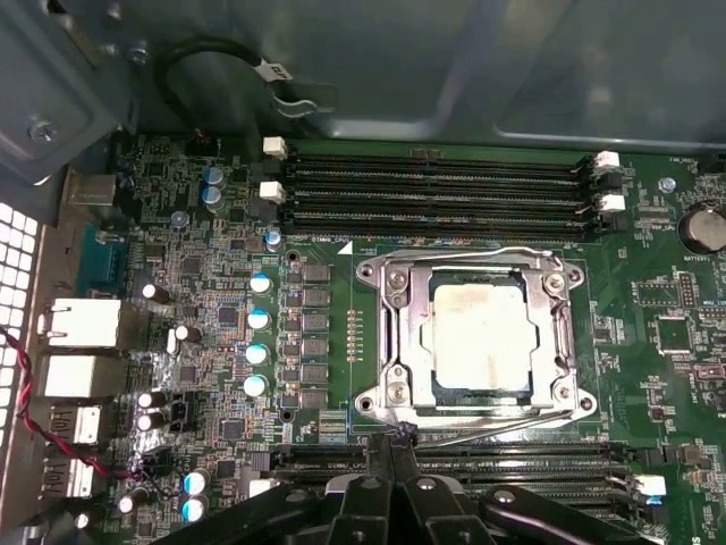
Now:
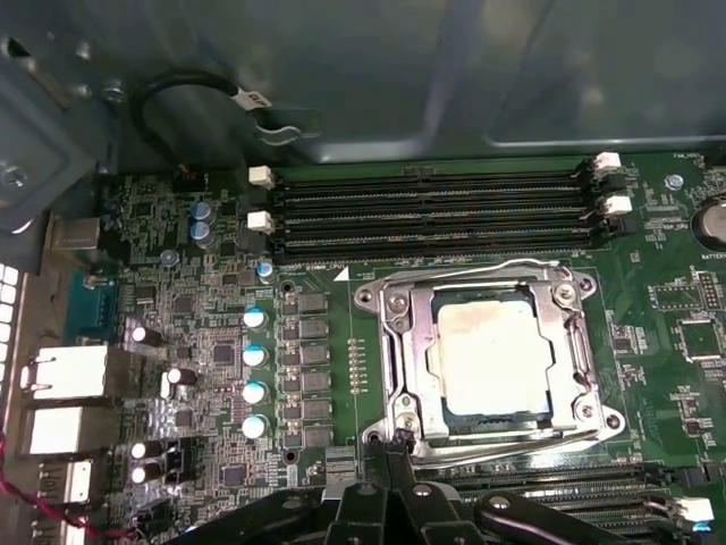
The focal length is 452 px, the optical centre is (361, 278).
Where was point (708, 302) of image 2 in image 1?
[685, 301]
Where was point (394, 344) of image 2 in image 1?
[391, 318]
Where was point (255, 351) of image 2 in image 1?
[259, 315]
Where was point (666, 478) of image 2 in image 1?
[628, 456]
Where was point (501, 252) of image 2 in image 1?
[499, 239]
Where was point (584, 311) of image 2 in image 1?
[571, 300]
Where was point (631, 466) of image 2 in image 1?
[598, 444]
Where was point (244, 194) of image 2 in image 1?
[256, 163]
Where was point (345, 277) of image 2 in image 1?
[349, 251]
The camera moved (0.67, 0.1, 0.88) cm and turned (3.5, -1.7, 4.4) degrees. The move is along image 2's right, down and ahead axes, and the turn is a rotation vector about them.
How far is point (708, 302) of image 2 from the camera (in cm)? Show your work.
Same point in image 1: (685, 301)
Lens distortion: small
With the camera's turn undone = (685, 301) rotated by (-3.5, 1.7, -4.4) degrees = (709, 303)
Shift in x = 709 − 708 = 1 px, too small to triangulate
Depth ≈ 19.3 cm
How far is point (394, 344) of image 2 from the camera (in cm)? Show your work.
Same point in image 1: (391, 318)
Lens distortion: small
With the camera's turn undone = (391, 318) rotated by (-3.5, 1.7, -4.4) degrees = (409, 343)
Shift in x = 409 − 394 = 15 px
Pixels from centre = 409 − 361 = 48 px
Depth = (focal length × move right − pixels from centre × move ahead) ÷ shift = (452 × 0.67 − 48 × 0.88) ÷ 15 = (302.84 − 42.24) ÷ 15 = 260.6 ÷ 15 = 17.4 cm
